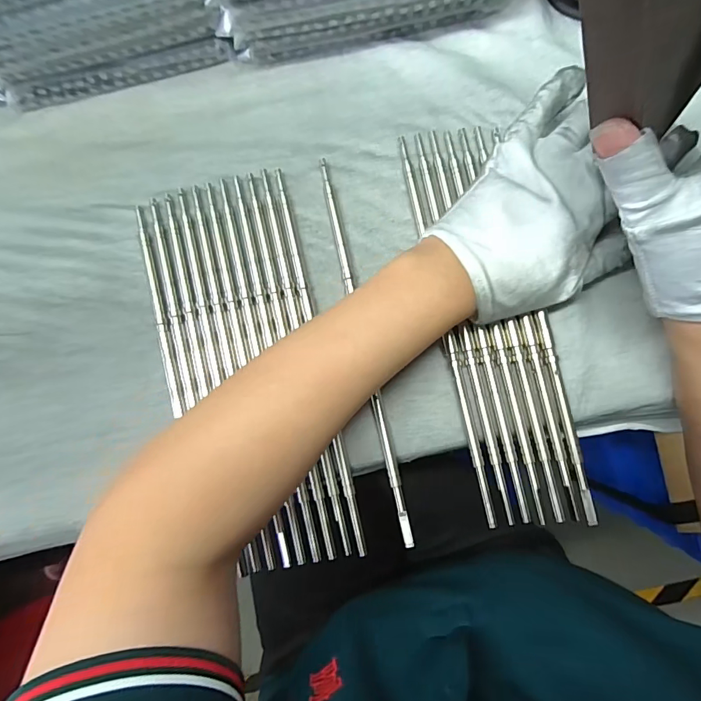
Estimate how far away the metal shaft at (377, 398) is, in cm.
28.4
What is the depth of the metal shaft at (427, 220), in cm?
28.2
